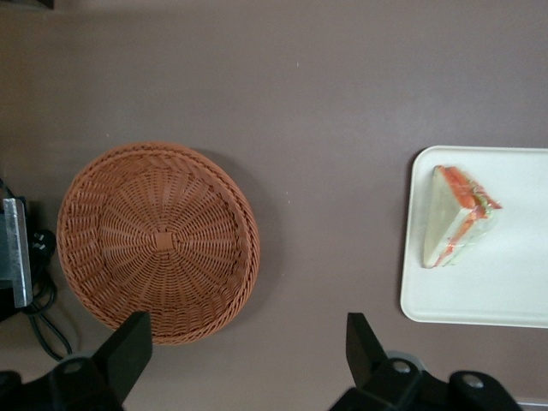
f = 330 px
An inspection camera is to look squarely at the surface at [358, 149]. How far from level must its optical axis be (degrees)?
90
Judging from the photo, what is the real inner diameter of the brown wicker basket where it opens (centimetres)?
27.4
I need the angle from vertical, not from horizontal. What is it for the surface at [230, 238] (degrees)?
82
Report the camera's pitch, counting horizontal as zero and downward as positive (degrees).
81
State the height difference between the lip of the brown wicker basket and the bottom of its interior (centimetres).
4.9
